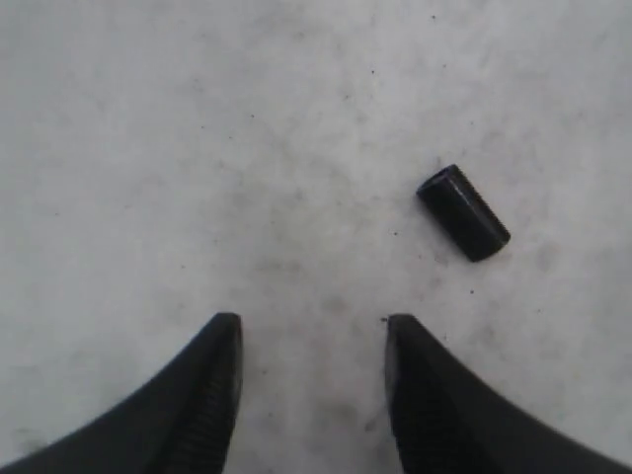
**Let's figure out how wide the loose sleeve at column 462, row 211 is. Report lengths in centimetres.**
1.8 centimetres

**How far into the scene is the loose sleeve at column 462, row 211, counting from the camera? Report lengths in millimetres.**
175 millimetres

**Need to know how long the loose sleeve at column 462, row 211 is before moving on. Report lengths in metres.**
0.036 metres

